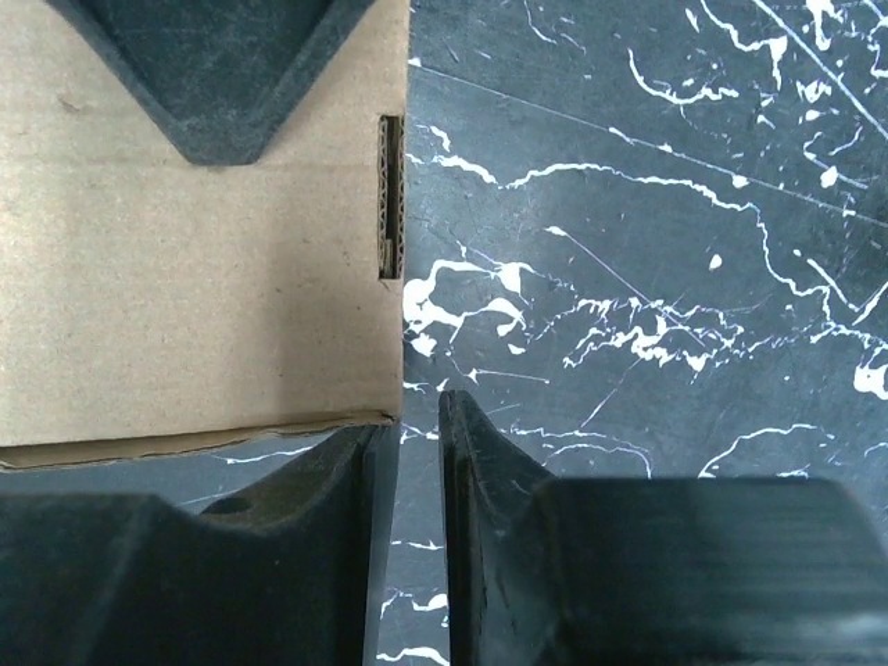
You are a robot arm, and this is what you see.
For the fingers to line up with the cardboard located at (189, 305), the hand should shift 3.8 centimetres to the left.
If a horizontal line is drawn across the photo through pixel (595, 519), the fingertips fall above it.
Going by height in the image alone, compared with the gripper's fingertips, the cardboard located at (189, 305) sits higher.
